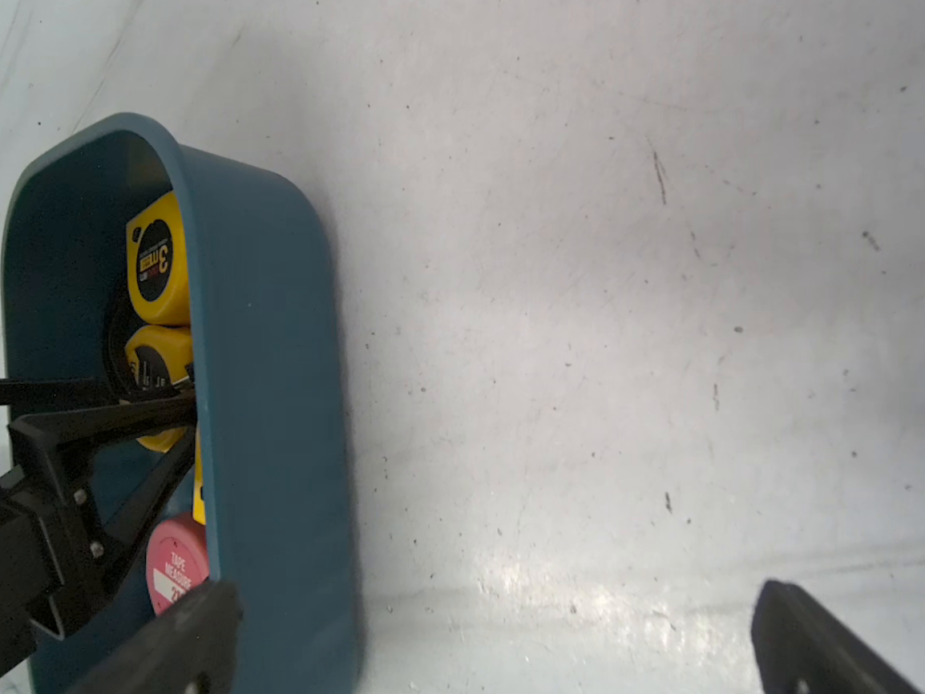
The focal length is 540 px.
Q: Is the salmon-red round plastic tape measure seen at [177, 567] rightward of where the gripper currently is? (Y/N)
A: N
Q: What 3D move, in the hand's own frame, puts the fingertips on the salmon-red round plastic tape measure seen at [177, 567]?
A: left 14.8 cm, down 12.4 cm, forward 10.9 cm
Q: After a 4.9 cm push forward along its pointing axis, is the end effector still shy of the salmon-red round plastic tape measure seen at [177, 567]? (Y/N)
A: Y
